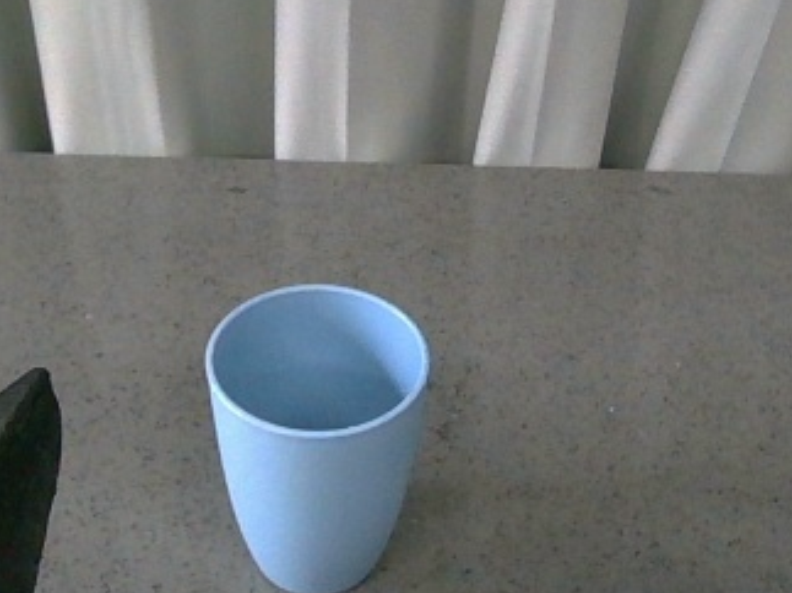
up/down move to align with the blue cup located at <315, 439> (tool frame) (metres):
down by 0.152
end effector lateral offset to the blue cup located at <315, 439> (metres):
left by 0.025
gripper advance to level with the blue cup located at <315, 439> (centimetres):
15.4
